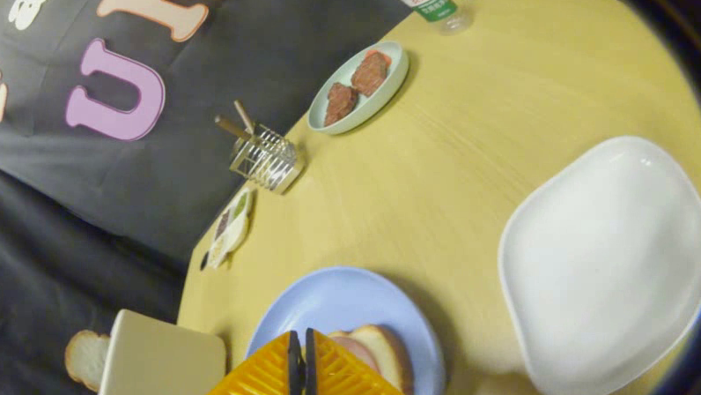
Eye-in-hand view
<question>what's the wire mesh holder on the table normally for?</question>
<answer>holding utensils</answer>
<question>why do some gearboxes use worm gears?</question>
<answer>They give a large speed reduction in a compact space and often resist being back-driven.</answer>
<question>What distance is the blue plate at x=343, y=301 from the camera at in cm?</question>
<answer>22.7 centimeters</answer>
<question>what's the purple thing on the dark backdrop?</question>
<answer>a letter U</answer>
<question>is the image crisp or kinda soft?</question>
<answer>a bit soft and blurry</answer>
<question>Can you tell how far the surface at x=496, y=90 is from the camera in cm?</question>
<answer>24.8 centimeters</answer>
